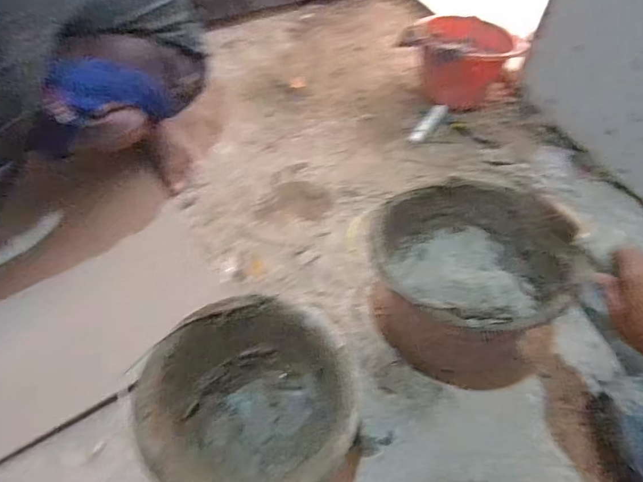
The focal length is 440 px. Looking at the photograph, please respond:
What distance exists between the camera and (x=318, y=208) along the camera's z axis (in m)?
0.918

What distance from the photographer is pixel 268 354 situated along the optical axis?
64.7cm

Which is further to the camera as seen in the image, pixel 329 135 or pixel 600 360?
pixel 329 135

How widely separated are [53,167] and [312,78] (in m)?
0.686

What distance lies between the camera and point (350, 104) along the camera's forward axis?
114.5 centimetres

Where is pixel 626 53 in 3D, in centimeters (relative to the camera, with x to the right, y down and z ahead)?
(59.9, -36.8, 85.6)

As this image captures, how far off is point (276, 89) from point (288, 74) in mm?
80

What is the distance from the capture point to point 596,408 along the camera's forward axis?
64.0 centimetres

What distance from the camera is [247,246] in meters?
0.847

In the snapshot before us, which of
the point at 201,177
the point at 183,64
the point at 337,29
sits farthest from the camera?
the point at 337,29

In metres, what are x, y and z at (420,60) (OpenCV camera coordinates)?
(0.254, -0.462, 1.125)

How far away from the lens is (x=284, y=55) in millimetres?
1298

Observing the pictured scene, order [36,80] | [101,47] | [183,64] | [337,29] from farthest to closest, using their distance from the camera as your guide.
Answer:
[337,29]
[183,64]
[101,47]
[36,80]

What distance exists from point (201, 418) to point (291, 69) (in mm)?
981

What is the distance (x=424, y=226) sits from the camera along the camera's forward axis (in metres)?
0.739

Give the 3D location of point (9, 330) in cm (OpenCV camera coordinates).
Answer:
(-55.4, 15.9, 78.2)

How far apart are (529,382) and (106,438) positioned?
2.095ft

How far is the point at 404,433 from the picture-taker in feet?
2.078

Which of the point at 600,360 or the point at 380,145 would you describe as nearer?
the point at 600,360

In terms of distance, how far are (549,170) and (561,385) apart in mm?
495

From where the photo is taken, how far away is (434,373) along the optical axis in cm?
68.0

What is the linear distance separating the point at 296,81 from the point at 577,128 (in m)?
0.713

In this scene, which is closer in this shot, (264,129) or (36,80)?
(36,80)
